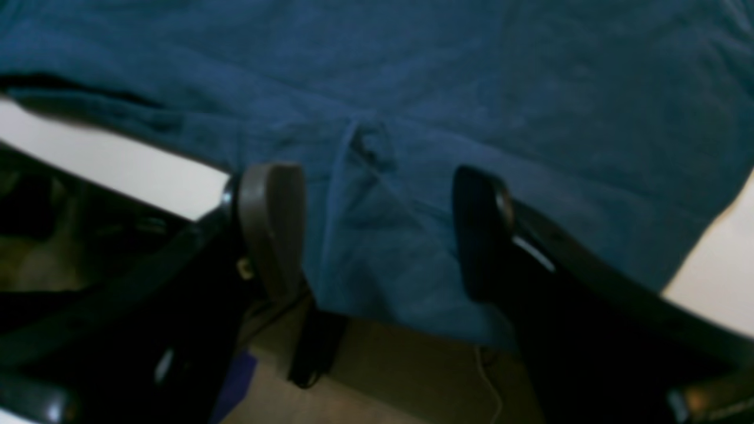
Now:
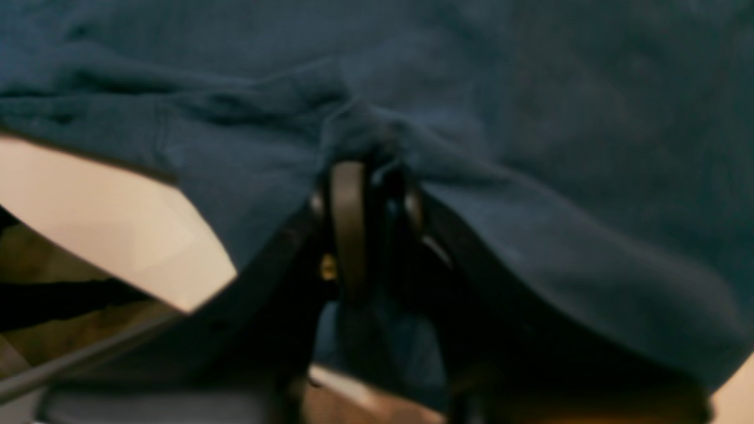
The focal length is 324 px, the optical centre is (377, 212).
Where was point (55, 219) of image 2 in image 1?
[154, 186]
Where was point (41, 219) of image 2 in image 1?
[142, 187]
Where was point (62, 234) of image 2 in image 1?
[160, 198]
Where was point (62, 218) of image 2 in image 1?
[161, 185]
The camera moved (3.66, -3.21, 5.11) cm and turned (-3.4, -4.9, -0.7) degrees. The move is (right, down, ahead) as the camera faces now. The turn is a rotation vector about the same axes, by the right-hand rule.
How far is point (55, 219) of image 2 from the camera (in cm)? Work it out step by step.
In image 1: (154, 186)
Lens distortion: small
With the camera's turn undone = (154, 186) rotated by (3.4, 4.9, 0.7) degrees = (192, 166)
Shift in x = 192 - 55 = 137 px
Pixels from centre = 192 - 377 = -185 px
Depth = (focal length × move right - pixels from centre × move ahead) / shift = (324 × 3.66 - (-185) × 5.11) / 137 = (1185.84 - (-945.35)) / 137 = 2131.19 / 137 = 15.6 cm
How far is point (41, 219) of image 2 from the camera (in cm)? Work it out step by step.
In image 1: (142, 187)
Lens distortion: small
With the camera's turn undone = (142, 187) rotated by (3.4, 4.9, 0.7) degrees = (181, 167)
Shift in x = 181 - 41 = 140 px
Pixels from centre = 181 - 377 = -196 px
Depth = (focal length × move right - pixels from centre × move ahead) / shift = (324 × 3.66 - (-196) × 5.11) / 140 = (1185.84 - (-1001.56)) / 140 = 2187.4 / 140 = 15.6 cm
